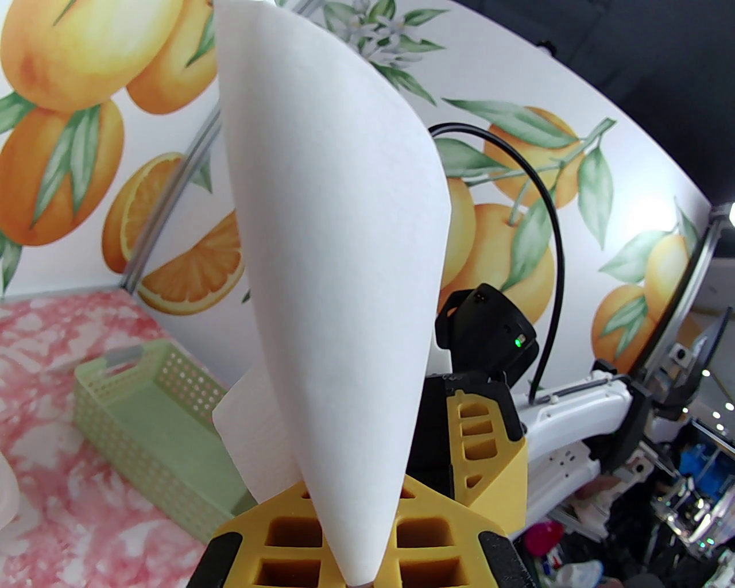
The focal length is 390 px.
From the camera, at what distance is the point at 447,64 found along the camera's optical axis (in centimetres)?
64.4

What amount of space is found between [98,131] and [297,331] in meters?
0.634

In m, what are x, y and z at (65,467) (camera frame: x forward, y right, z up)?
(0.298, -0.327, -0.192)

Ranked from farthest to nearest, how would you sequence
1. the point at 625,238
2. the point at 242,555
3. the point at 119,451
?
the point at 625,238 > the point at 119,451 > the point at 242,555

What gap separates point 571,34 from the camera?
230.1cm

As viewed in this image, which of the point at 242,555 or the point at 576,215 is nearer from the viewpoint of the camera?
the point at 242,555

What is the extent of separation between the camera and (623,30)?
179.7 cm

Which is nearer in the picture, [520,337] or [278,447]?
[278,447]

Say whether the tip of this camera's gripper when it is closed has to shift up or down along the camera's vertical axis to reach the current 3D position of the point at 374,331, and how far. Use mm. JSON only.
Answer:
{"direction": "up", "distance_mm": 41}

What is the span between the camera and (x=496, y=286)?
66.7 cm

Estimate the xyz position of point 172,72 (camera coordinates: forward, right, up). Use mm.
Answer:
(521, -319, 383)

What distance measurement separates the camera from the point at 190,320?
76.8cm

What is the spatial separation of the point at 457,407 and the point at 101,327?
0.647 meters

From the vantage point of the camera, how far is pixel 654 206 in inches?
23.42

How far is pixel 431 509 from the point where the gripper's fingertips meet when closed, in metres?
0.030

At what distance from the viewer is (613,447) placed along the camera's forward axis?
1.109 ft

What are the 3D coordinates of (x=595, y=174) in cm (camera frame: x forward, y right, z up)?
(61.6, 46.1, 23.5)

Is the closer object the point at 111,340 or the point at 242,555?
the point at 242,555

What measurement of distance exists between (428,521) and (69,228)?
0.711 m

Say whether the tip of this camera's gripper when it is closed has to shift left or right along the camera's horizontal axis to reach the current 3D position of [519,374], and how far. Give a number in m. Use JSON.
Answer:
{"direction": "right", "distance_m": 0.124}

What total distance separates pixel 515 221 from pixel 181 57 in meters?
0.664

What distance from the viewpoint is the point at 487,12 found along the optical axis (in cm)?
276.6

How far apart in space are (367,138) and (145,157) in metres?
0.725

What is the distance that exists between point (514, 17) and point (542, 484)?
376.9cm

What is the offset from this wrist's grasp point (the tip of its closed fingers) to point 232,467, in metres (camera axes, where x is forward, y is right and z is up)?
(0.409, -0.177, -0.203)

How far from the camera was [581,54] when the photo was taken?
2.416 m

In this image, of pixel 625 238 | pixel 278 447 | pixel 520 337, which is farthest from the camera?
pixel 625 238
